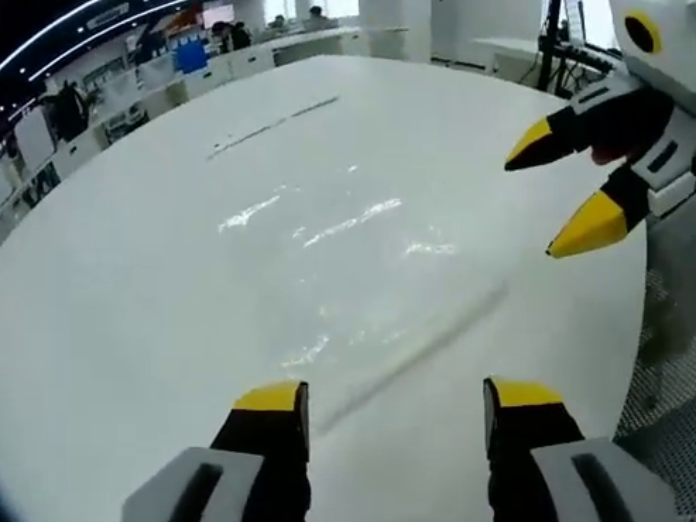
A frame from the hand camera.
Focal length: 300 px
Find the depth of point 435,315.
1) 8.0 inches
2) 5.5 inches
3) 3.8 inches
1)
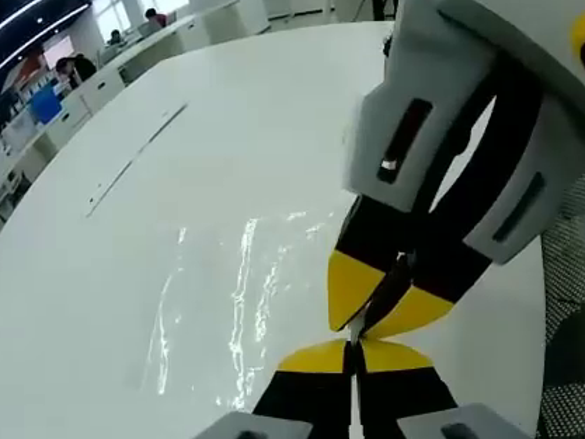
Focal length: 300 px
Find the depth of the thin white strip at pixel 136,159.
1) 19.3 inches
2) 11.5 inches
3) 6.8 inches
1)
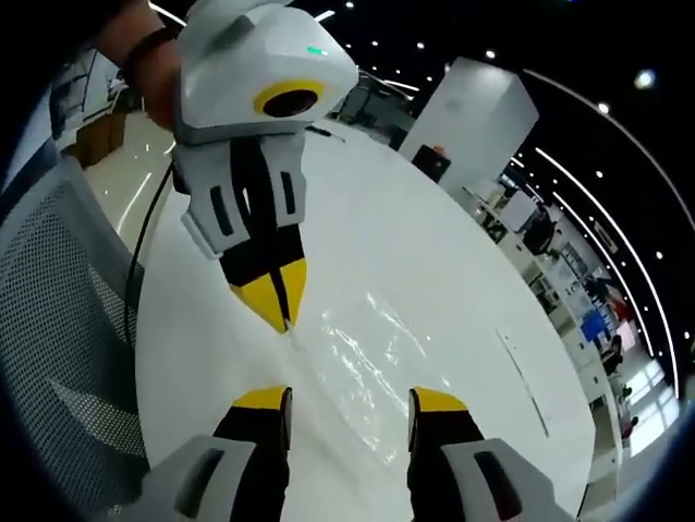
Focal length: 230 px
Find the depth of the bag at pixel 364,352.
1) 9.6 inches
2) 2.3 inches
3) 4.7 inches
1)
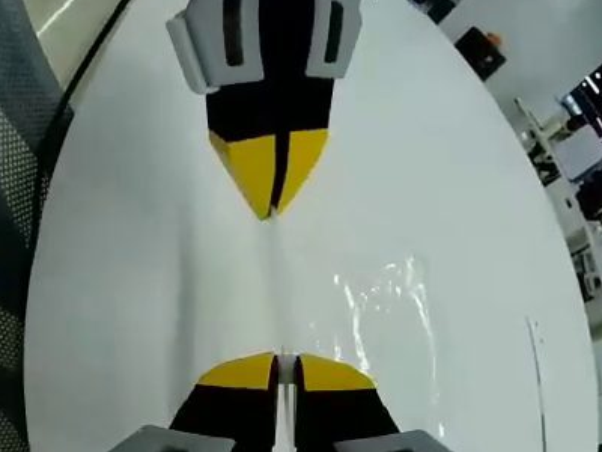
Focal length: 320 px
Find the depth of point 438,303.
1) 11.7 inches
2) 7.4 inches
1)
